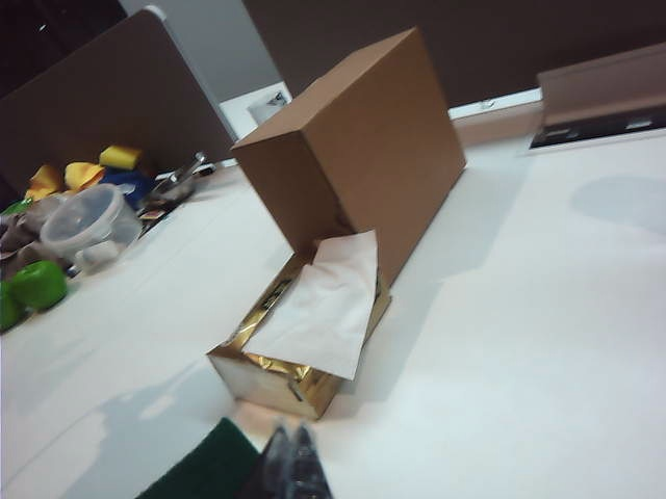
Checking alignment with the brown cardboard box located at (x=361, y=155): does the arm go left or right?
right
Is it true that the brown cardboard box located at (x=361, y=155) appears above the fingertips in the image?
yes
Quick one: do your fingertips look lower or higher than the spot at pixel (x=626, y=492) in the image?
higher
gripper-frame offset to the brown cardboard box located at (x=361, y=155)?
2.2 cm right, then 6.4 cm down, then 33.0 cm forward
